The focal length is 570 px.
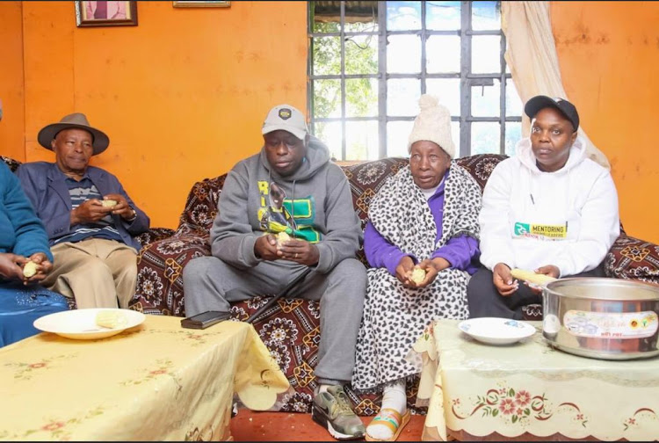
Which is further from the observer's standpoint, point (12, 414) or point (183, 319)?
point (183, 319)

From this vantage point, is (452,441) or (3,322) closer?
(452,441)

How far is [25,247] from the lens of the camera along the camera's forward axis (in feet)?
8.00

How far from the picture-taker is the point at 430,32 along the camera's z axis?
384cm

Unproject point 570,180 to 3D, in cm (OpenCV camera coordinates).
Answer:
(108, -18, 257)

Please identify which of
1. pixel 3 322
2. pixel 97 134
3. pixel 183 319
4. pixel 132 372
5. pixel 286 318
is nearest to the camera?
pixel 132 372

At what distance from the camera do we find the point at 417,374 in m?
2.30

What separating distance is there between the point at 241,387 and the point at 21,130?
117 inches

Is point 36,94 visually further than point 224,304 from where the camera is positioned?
Yes

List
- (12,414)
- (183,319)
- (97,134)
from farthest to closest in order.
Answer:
(97,134), (183,319), (12,414)

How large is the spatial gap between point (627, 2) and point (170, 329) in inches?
137

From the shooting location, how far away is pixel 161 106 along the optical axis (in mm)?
3879

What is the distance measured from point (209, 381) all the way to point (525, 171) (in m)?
1.81

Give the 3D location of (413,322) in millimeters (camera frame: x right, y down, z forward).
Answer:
(347, 416, 2371)

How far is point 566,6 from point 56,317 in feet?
11.2

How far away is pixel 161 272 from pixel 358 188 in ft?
3.79

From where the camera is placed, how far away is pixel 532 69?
3551 millimetres

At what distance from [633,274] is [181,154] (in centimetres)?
280

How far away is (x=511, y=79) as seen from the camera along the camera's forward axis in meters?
3.79

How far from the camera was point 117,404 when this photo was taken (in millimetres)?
1076

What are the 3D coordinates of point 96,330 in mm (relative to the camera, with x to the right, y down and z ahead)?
(-630, 295, 1548)

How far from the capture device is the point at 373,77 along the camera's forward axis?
3891 millimetres

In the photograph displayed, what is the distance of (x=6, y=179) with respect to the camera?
8.39 ft
